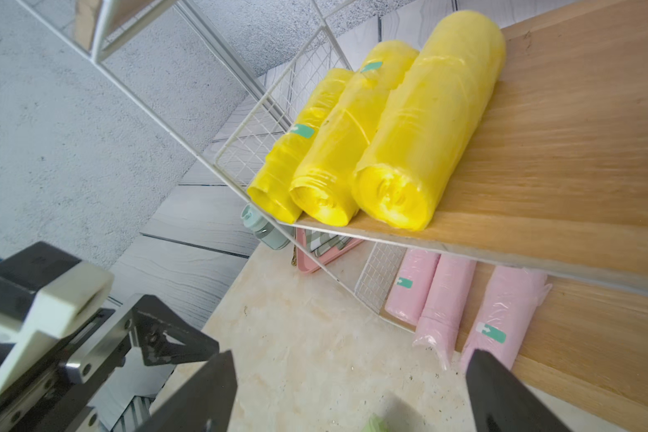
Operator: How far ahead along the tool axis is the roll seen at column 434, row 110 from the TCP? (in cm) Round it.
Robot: 8 cm.
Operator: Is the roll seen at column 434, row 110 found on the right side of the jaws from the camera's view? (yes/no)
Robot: Yes.
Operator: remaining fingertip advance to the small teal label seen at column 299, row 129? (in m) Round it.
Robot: 0.16 m.
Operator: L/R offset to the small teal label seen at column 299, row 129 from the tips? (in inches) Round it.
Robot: Left by 2 in.
